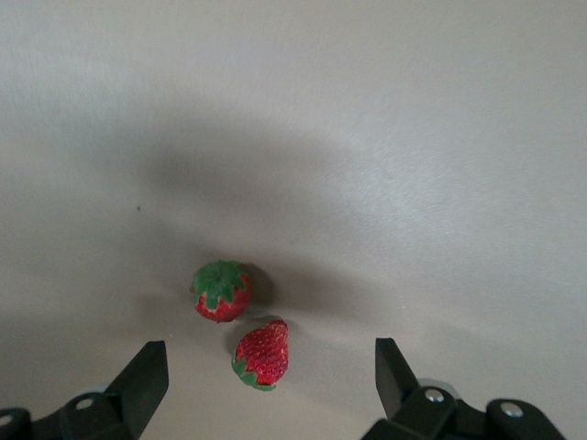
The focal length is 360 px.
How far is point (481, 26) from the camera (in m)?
0.185
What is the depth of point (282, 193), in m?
0.198
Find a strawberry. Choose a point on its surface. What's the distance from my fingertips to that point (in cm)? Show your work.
Where the fingertips would meet: pixel (272, 350), depth ~ 16.4 cm
Strawberry: pixel (260, 357), depth ~ 18.4 cm
Ahead = object depth - fingertip depth = 18.4 - 16.4 = 2.0 cm
Right of the fingertips ~ -0.8 cm
Down from the fingertips ~ 1.1 cm
Straight-line distance = sqrt(ahead**2 + right**2 + down**2) = sqrt(2.0**2 + (-0.8)**2 + 1.1**2) = 2.4 cm
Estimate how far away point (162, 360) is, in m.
0.147
